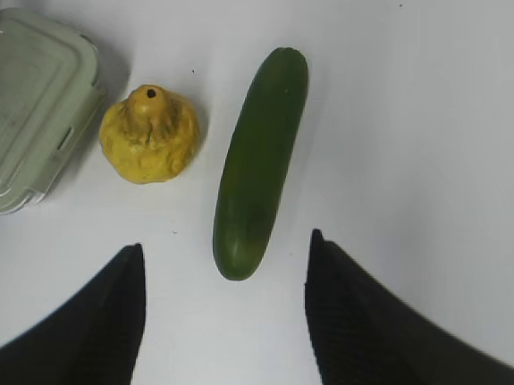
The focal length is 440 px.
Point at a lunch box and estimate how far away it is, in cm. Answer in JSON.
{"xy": [14, 105], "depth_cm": 30.7}
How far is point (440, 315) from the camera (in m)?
0.31
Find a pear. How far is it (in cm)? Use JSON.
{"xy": [149, 135], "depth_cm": 29.0}
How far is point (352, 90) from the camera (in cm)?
35.1
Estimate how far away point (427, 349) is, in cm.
7.1
